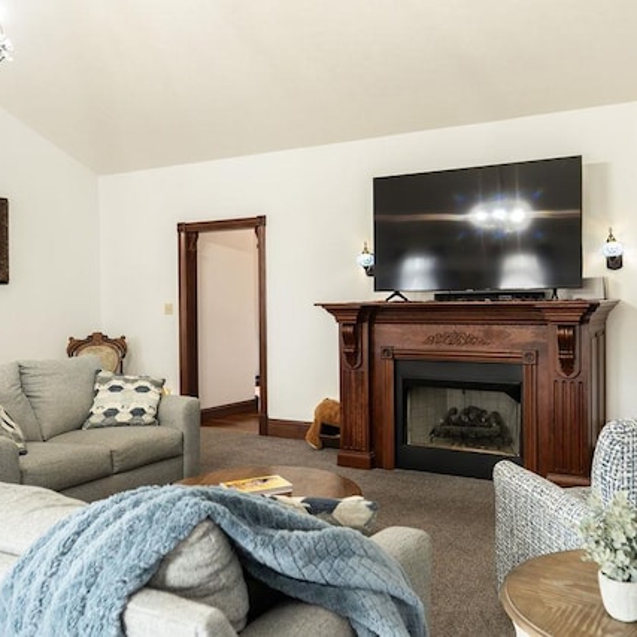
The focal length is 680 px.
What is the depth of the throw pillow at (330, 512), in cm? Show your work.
Endpoints: (272, 496), (373, 521)
Actual size: about 28.3 cm
Size in pixels = sqrt((373 - 272)^2 + (521 - 496)^2) = 104 px
Depth = focal length * actual size / size in pixels = 680 * 28.3 / 104 = 185.0 cm
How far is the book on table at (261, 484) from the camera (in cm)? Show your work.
Endpoints: (221, 486), (290, 482)
Actual size: about 30.6 cm
Size in pixels = sqrt((290 - 221)^2 + (486 - 482)^2) = 69 px
Depth = focal length * actual size / size in pixels = 680 * 30.6 / 69 = 301.6 cm
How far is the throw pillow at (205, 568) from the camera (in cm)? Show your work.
Endpoints: (153, 575), (246, 622)
Actual size: about 17.1 cm
Size in pixels = sqrt((246 - 153)^2 + (622 - 575)^2) = 104 px
Depth = focal length * actual size / size in pixels = 680 * 17.1 / 104 = 111.8 cm
